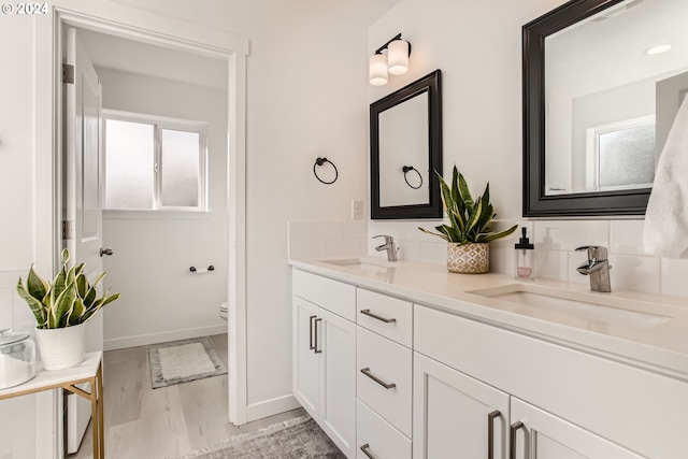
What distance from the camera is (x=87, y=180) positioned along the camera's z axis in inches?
70.1

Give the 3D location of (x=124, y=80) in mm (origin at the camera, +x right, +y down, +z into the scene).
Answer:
(-1871, -1272, 2932)

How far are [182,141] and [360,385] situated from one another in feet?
9.48

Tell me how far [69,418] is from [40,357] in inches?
17.0

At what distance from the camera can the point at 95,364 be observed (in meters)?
1.36

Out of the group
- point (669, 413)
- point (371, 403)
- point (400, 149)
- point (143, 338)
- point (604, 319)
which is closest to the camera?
point (669, 413)

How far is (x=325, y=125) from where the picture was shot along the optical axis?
2.12 m

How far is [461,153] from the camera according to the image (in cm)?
165

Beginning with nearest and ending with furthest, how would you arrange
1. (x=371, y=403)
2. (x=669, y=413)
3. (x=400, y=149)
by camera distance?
(x=669, y=413) < (x=371, y=403) < (x=400, y=149)

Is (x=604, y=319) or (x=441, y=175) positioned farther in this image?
(x=441, y=175)

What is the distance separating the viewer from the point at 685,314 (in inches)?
31.8

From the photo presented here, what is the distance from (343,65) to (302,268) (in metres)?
1.31

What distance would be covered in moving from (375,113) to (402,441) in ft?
5.89

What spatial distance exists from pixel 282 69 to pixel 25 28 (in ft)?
3.65

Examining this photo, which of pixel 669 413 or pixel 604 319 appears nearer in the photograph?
pixel 669 413

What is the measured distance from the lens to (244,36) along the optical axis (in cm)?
187

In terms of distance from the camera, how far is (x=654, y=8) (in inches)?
39.9

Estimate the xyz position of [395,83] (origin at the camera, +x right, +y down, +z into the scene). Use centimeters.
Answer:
(31, -88, 208)

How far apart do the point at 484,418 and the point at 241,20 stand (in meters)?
2.10

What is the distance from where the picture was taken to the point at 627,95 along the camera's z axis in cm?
107

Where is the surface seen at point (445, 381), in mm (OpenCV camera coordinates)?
(286, 426, 968)

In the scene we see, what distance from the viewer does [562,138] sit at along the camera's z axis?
1235 millimetres

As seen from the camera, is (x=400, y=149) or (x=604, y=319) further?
(x=400, y=149)
